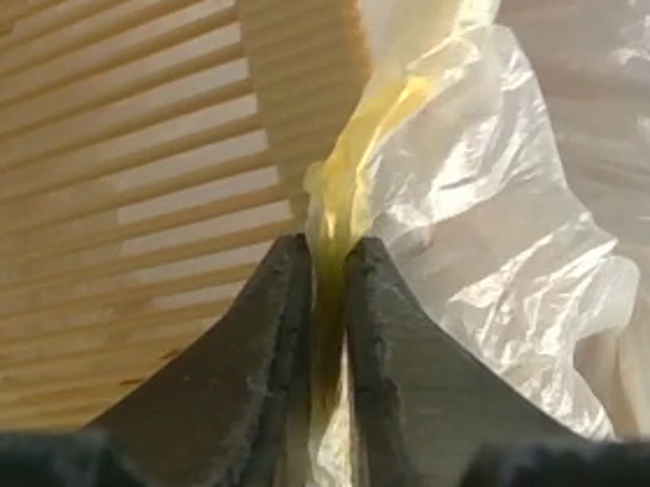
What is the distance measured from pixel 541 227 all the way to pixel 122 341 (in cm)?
7.8

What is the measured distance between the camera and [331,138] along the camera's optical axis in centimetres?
15.4

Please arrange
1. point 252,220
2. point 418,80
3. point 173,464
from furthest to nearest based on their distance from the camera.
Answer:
point 252,220 → point 418,80 → point 173,464

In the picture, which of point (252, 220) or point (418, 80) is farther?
point (252, 220)

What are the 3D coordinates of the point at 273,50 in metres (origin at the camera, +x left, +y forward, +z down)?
(0.008, 0.160, -0.031)

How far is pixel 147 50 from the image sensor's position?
176 mm

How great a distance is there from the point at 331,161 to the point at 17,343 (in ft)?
0.293

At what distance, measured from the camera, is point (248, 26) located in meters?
0.163

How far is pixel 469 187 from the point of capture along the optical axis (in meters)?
0.162

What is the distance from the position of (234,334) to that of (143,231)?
0.077 metres

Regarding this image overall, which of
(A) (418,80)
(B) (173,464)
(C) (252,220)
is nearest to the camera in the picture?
(B) (173,464)

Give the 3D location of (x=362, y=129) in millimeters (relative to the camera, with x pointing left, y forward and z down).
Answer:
(-5, 136, -16)

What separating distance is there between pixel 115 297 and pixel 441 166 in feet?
0.219

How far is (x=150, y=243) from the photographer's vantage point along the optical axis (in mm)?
178

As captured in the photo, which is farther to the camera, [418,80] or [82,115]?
[82,115]

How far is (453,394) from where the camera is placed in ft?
0.292

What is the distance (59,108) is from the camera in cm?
18.5

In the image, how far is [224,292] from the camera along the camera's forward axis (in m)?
0.174

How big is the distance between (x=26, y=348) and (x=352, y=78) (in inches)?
3.40

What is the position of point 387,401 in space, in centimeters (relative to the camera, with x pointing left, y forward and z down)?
(-0.5, 8.8, 1.3)

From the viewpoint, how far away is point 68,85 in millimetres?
184

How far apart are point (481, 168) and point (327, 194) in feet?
0.124
